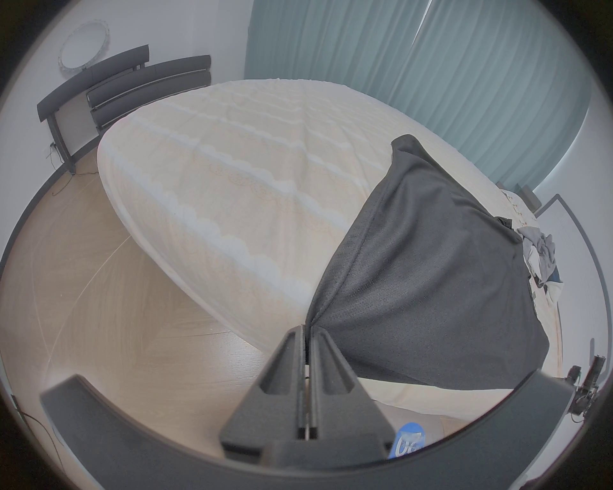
> Along the viewing direction, how far away is point (305, 232)? Answer in cm.
13.4 centimeters
> I'd like to know which is nearer the camera: point (352, 327) or point (424, 213).
point (352, 327)
> Estimate the distance between the camera and point (219, 130). Answer in cm.
18.8 centimeters
> Of point (303, 126) and point (187, 167), which sits deeper in the scene?
point (303, 126)
> Checking: how far is point (242, 213) from my camera right now? Answer in cm.
13.1 centimeters
